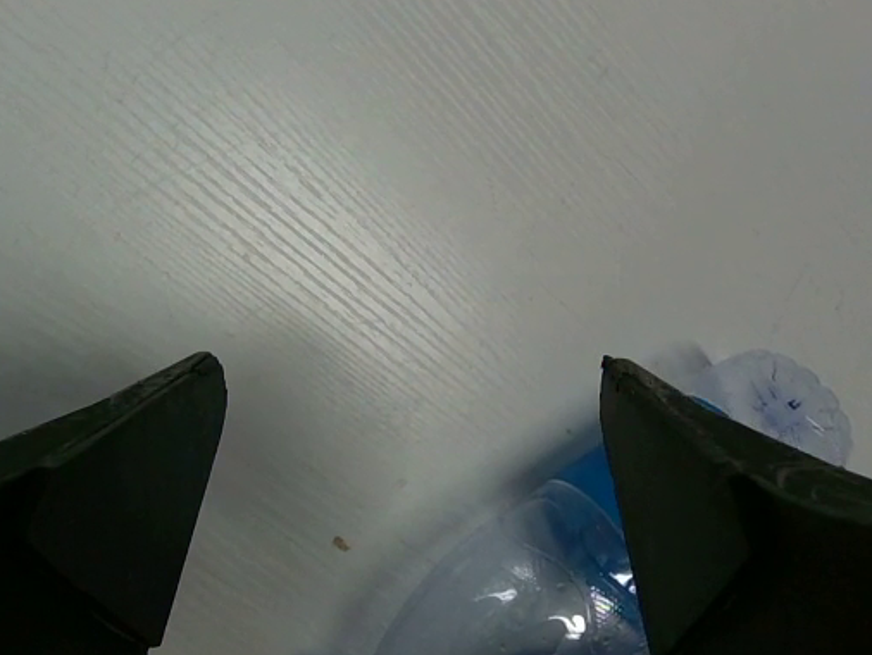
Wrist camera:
Q1. Current distance from fingertips to the bottle at (x=524, y=614)?
A1. 15.7 centimeters from the fingertips.

